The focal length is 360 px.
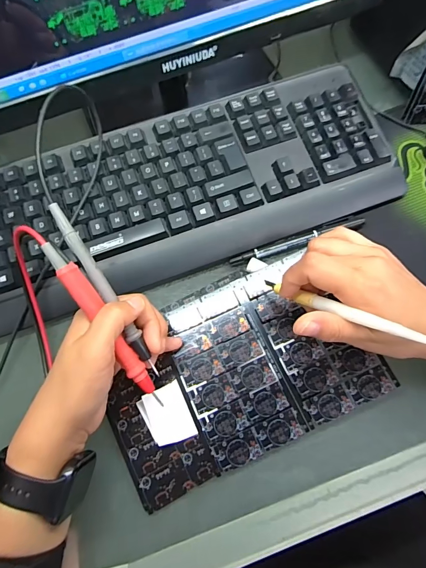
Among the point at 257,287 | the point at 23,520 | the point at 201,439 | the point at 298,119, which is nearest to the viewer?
the point at 23,520

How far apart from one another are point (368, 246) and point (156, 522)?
27.1cm

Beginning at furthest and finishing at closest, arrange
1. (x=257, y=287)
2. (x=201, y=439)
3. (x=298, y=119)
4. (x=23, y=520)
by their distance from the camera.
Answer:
(x=298, y=119) → (x=257, y=287) → (x=201, y=439) → (x=23, y=520)

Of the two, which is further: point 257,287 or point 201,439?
point 257,287

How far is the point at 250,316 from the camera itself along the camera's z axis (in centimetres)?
32.5

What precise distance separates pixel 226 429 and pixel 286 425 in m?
0.05

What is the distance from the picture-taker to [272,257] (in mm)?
356

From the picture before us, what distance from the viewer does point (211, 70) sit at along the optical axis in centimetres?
42.0

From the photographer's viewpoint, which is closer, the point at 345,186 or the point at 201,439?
the point at 201,439

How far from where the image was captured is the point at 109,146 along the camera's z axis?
1.161 ft

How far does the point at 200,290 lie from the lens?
0.34 m

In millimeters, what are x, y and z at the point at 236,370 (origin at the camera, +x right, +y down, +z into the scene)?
(21, 75, 312)

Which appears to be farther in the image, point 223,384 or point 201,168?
point 201,168

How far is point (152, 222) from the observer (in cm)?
33.8

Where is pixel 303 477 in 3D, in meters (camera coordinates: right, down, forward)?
(0.074, 0.159, 0.296)

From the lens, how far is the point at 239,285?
13.29 inches

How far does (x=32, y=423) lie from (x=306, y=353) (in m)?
0.22

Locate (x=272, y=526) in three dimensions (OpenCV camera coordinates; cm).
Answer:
(4.7, 19.2, 28.5)

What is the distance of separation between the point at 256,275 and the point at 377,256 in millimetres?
111

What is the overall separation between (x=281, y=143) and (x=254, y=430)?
0.28 metres

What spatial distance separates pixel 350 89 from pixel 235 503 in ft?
1.34

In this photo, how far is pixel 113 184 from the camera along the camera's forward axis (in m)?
0.34

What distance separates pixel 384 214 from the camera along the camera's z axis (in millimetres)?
368
